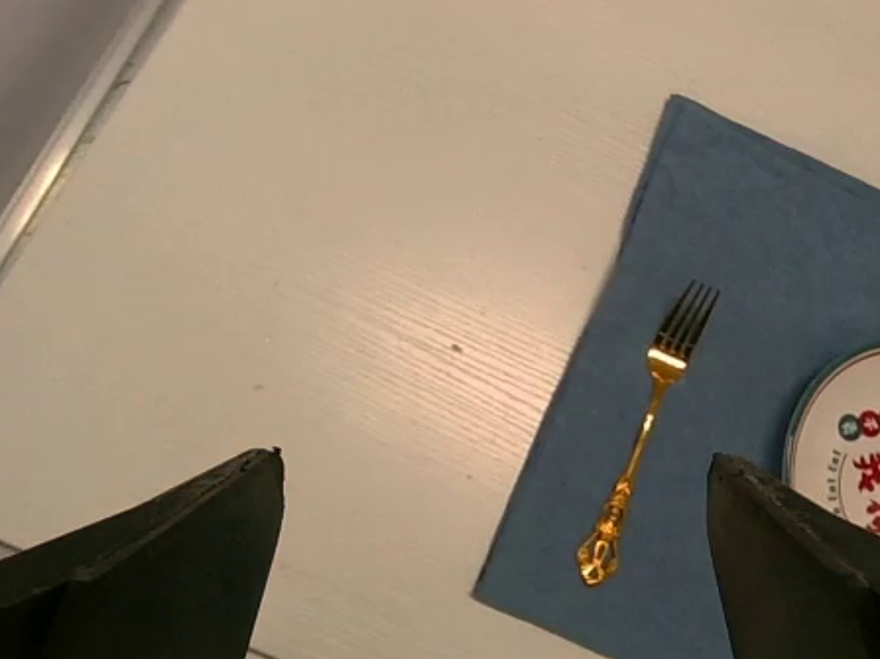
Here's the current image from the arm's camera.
Question: Tell me whether the gold fork located at <676, 341> is left or right of the end effector.
Answer: right

Question: Measured only along the gripper's pointing direction, how far away from the fingertips is the gold fork located at <676, 341>? Report lengths in inches.
Answer: 10.4 inches

